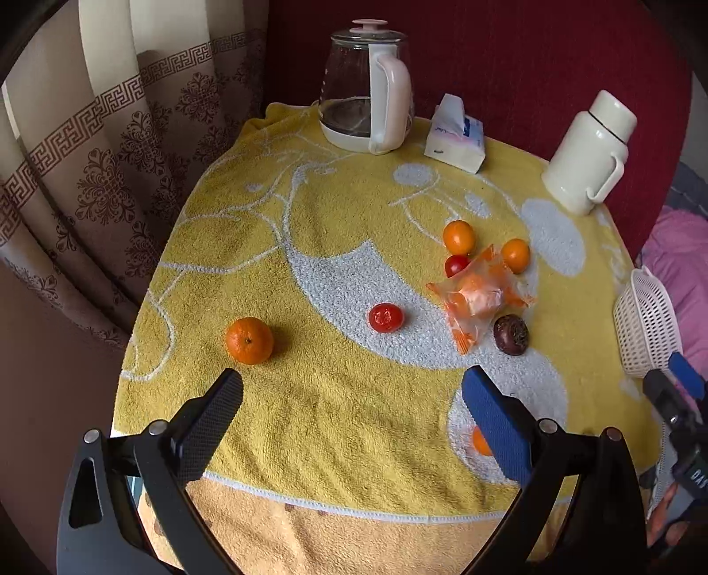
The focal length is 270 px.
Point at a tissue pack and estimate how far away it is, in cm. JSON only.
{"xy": [456, 135], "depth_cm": 33.7}
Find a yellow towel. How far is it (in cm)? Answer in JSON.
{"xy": [336, 425], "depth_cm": 19.8}
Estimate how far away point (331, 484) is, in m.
0.17
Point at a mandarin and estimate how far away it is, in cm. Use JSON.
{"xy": [249, 339], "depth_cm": 20.1}
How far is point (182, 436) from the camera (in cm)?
6.1
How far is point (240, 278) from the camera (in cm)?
25.8
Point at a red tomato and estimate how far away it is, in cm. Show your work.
Location: (386, 317)
Edge pixels: (367, 318), (405, 318)
Span in the image = 405 - 367 = 38 px
Actual span: about 3.3 cm
Depth = focal length * actual span / span in the image = 270 * 3.3 / 38 = 23.4 cm
